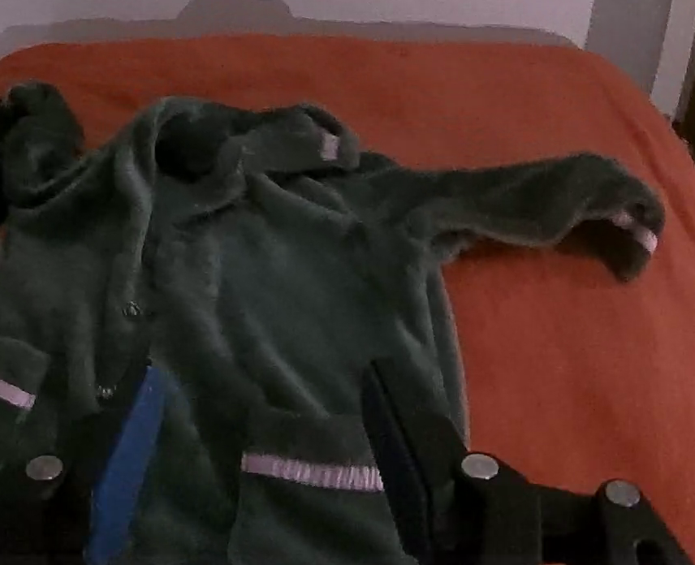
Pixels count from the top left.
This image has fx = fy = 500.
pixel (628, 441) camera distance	36.6 cm
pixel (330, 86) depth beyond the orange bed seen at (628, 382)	38.7 cm
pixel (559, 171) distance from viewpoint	52.7 cm
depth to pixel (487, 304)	47.1 cm
